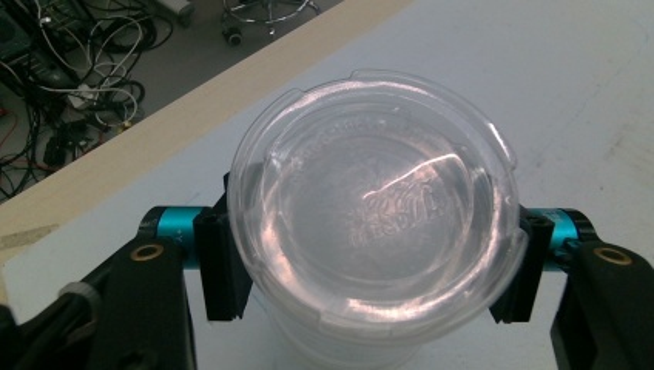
Q1. How far from the camera would you say the surface at (300, 79) is? (in millimetres) Roughly is fine.
A1. 316 millimetres or so.

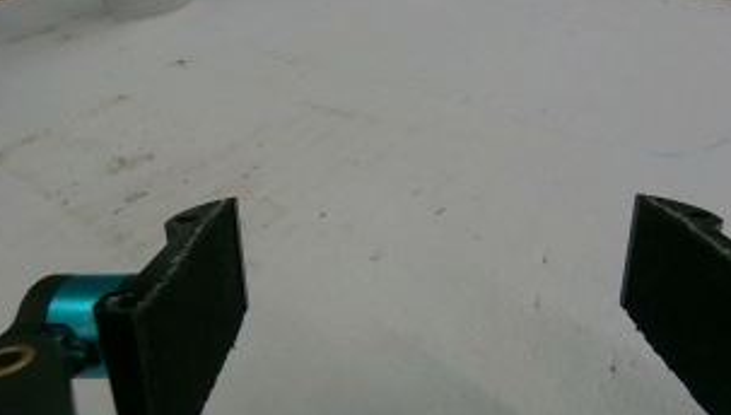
Q2. How far from the camera would you say the surface at (657, 285) is? (in millimetres) Roughly is fine.
A2. 90 millimetres or so.

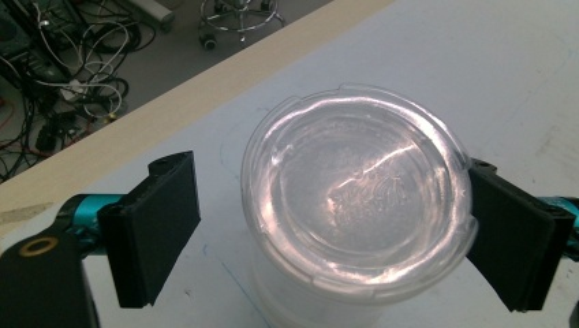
Q3. How far from the camera would you say the surface at (492, 315) is? (in millimetres) Roughly is fine.
A3. 213 millimetres or so.

